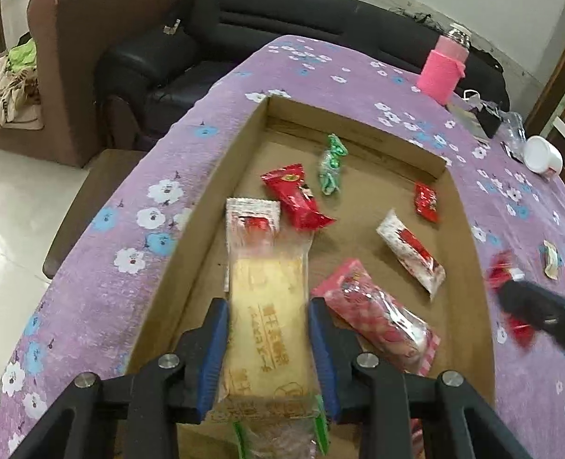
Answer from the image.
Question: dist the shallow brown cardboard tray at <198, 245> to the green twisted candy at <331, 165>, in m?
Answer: roughly 0.135 m

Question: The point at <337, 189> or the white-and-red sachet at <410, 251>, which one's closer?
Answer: the white-and-red sachet at <410, 251>

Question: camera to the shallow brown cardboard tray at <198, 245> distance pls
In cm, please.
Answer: roughly 16.5 cm

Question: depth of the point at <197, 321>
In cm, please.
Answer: roughly 15.4 cm

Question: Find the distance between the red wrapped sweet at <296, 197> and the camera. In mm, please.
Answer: roughly 206 mm

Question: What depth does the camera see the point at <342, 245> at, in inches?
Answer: roughly 8.3 in

